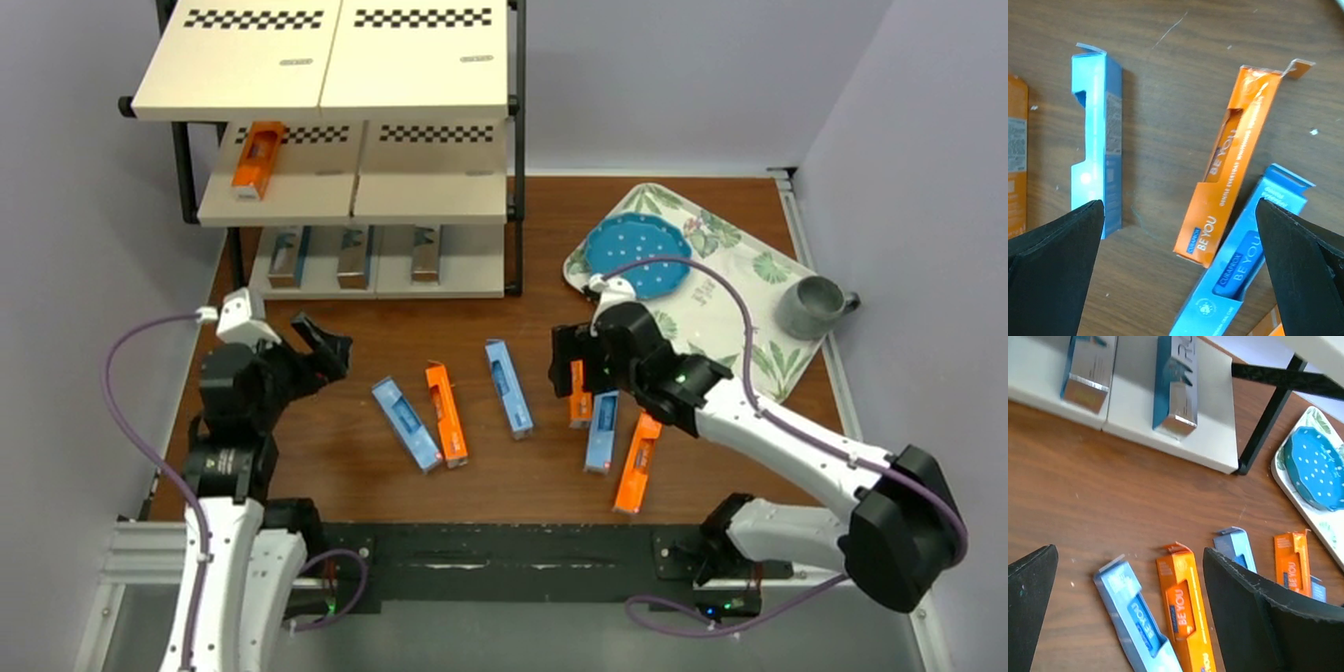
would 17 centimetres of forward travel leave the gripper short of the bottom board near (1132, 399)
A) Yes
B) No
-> A
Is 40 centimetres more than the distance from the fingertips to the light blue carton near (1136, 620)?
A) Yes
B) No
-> A
